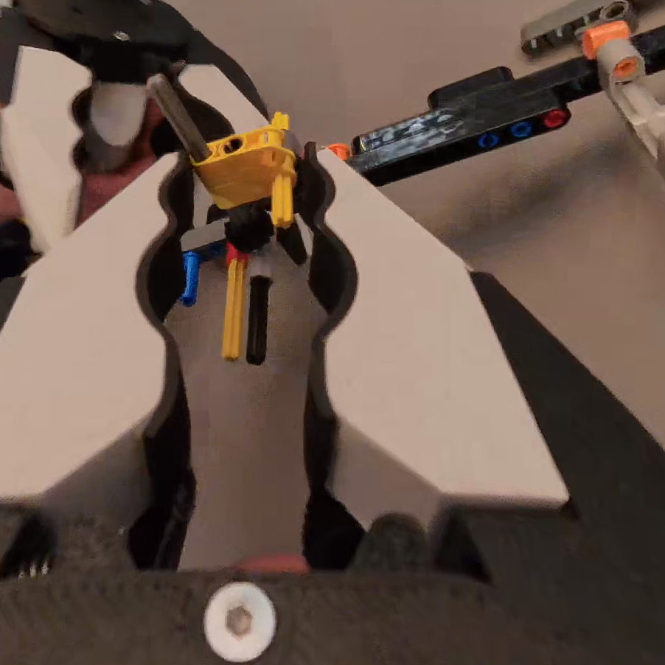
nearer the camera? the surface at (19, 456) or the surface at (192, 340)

surface at (19, 456)

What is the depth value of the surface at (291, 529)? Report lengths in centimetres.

19.6

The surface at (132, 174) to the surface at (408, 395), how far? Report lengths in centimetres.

20.3

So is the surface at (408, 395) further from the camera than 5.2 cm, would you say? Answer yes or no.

yes

